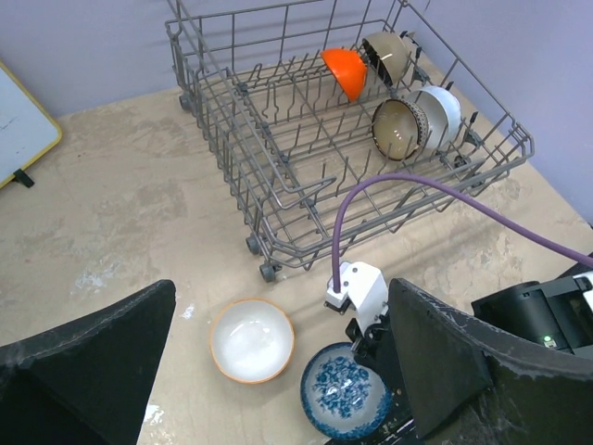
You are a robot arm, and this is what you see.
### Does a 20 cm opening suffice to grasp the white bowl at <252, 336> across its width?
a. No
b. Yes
b

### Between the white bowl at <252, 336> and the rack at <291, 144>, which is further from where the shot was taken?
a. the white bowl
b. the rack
b

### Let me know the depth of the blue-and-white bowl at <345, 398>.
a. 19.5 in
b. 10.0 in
a

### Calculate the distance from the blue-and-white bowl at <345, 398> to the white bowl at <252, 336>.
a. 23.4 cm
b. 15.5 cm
b

